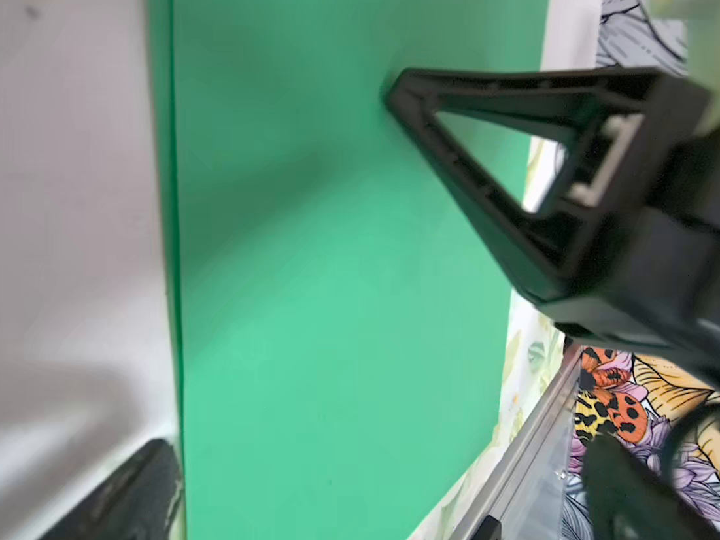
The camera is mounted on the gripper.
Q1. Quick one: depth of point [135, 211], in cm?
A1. 9.7 cm

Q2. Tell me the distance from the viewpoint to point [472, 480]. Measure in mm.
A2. 293 mm

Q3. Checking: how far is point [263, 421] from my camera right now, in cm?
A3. 14.1 cm

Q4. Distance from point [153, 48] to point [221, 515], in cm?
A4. 11.8 cm

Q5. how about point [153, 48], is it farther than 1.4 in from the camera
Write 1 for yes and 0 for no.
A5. 1

